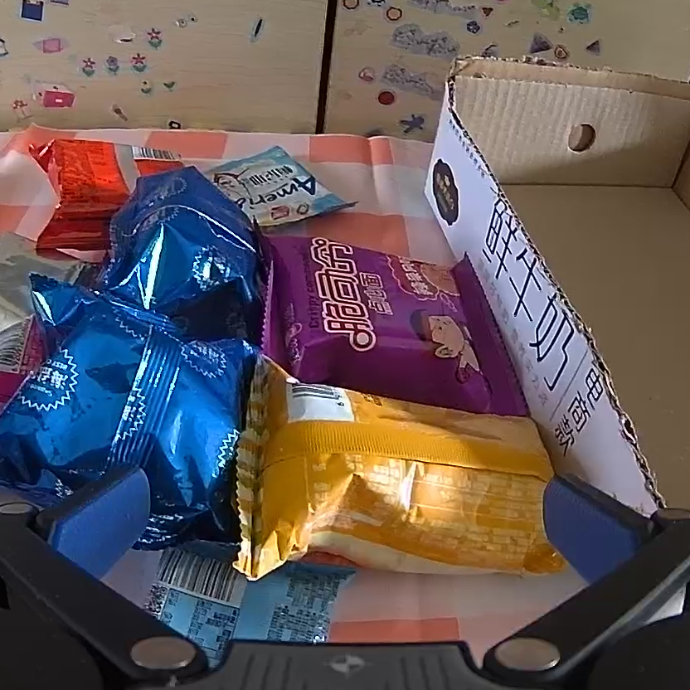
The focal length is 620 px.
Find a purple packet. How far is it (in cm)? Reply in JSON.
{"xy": [366, 319], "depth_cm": 23.7}
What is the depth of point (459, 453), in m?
0.187
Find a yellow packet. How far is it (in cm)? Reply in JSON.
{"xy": [371, 480], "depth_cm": 16.9}
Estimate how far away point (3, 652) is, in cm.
5.1
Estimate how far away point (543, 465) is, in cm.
20.2
